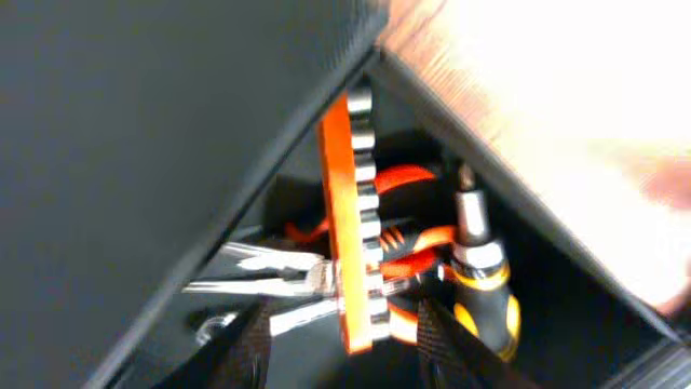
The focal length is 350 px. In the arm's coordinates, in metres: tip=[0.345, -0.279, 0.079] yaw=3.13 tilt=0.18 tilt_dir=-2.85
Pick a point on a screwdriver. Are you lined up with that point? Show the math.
Screwdriver: pixel (486, 307)
Where the gripper would land: (315, 195)
Error right in the image ≈ 0.079 m
Error up in the image ≈ -0.048 m
Image right, in the arm's axes = (cos(yaw), sin(yaw)) = (cos(3.13), sin(3.13)) = (-1.000, 0.012)
Image up, in the arm's axes = (-sin(yaw), cos(yaw)) = (-0.012, -1.000)
Move = error right × image right + error up × image up = 0.079 × (-1.000, 0.012) + (-0.048) × (-0.012, -1.000) = (-0.078, 0.049) m
Goal = tip + move = (0.345, -0.279) + (-0.078, 0.049) = (0.267, -0.230) m
Distance to move = √((-0.078)² + 0.049²) = 0.092 m
Lined up (within 0.02 m)? 0.092 ≥ 0.02, so no
